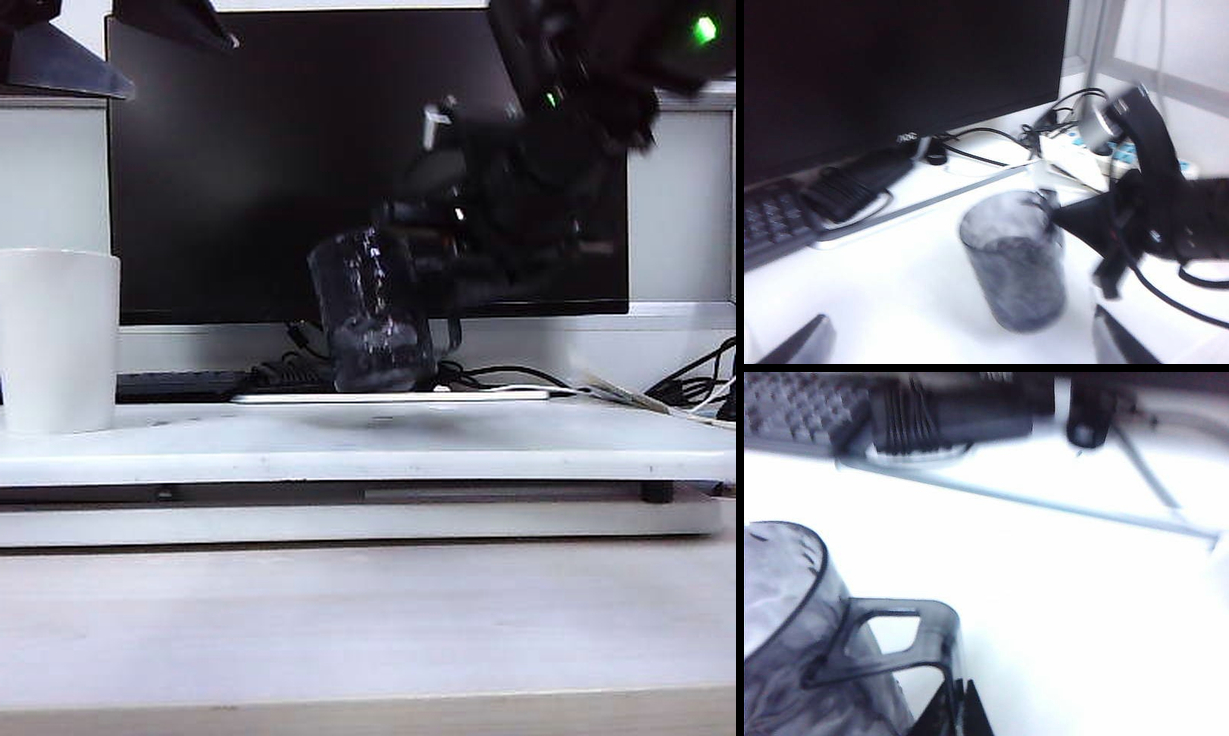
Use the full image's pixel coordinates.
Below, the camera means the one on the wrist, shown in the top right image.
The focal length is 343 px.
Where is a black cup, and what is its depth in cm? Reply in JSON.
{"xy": [1013, 261], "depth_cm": 25.1}
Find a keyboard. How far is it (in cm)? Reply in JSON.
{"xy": [774, 223], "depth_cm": 40.0}
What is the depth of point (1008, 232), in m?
0.284
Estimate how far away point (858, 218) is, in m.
0.446
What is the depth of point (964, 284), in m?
0.373
